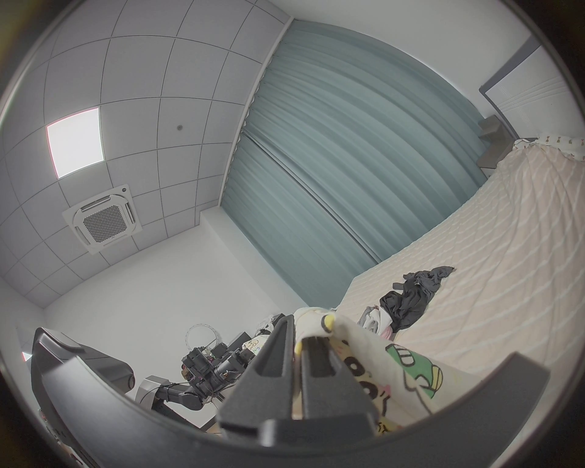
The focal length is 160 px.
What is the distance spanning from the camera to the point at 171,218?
7.533ft

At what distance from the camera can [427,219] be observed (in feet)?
3.833

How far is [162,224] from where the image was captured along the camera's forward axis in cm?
222.4

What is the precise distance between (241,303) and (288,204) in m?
1.830

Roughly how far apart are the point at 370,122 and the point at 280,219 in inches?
64.07

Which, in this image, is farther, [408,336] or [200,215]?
[200,215]

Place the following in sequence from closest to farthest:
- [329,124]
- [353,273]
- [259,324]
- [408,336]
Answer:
[408,336]
[329,124]
[353,273]
[259,324]

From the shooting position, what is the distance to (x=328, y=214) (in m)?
1.773

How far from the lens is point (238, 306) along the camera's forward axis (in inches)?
96.51

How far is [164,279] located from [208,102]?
266.3cm

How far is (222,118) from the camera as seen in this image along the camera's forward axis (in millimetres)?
1686

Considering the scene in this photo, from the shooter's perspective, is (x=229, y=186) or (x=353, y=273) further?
(x=229, y=186)

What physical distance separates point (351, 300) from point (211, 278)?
2.308 m

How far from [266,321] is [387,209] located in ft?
7.676

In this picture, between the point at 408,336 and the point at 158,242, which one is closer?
the point at 408,336

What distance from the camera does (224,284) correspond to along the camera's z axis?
2563 millimetres

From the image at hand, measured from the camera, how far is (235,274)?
2.758 m

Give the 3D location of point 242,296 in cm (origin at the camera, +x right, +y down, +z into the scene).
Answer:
(-86.0, 108.5, 258.5)

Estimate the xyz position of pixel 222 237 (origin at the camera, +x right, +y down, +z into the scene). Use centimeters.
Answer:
(-127.3, 5.2, 274.1)

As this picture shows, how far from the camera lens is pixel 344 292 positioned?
2.066 m

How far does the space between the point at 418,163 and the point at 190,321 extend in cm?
340.5

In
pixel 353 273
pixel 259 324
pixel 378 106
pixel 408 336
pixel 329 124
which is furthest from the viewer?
pixel 259 324

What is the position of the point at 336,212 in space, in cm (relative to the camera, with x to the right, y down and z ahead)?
(49.5, -24.3, 170.6)
